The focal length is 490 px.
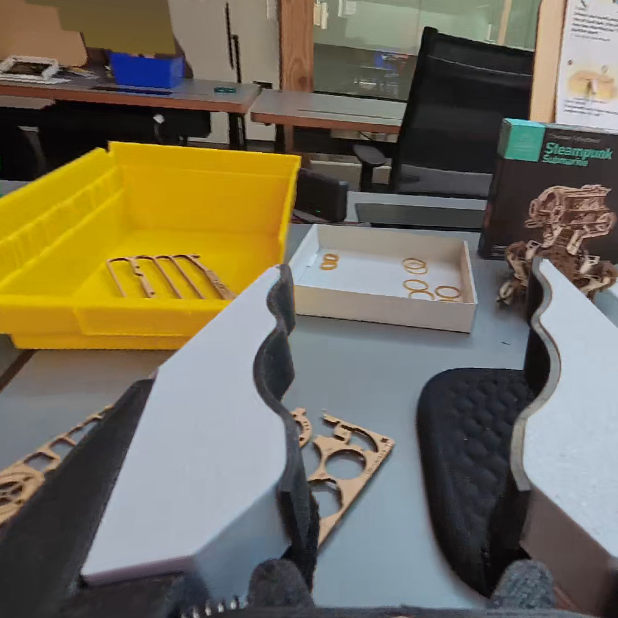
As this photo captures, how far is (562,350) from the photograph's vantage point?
0.088 meters

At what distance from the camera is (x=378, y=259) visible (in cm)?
59.6

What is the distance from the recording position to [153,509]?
0.244 feet

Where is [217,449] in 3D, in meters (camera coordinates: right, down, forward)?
(-0.013, 0.022, 0.082)

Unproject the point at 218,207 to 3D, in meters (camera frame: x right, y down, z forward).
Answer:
(-0.098, -0.124, 0.642)

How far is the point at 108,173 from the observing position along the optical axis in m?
0.595

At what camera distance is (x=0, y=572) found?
7.1 cm

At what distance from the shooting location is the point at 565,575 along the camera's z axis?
0.061 meters

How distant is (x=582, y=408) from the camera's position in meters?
0.075

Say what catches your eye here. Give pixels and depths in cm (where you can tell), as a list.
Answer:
- grey table (398, 361): 41.0 cm
- yellow bin (126, 247): 60.7 cm
- partly built wooden model (593, 276)
- laser-cut wooden parts sheet (0, 494): 30.5 cm

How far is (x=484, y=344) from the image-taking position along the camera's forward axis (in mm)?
434
